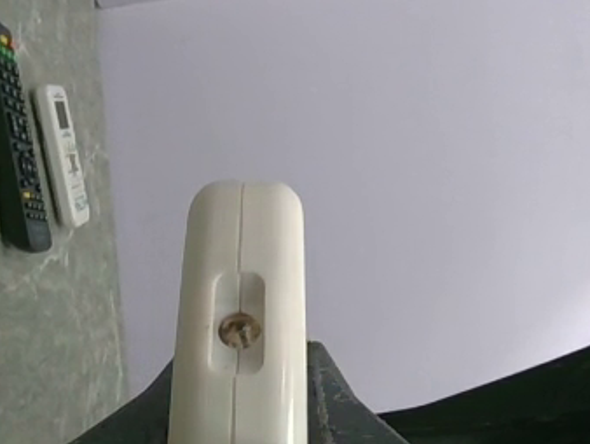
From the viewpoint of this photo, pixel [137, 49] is 94 cm away.
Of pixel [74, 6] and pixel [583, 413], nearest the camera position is pixel [583, 413].
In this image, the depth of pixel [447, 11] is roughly 94 cm.
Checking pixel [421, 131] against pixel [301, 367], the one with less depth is pixel [301, 367].
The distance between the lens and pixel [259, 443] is 8 cm.
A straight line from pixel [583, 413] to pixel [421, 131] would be 76 cm long.
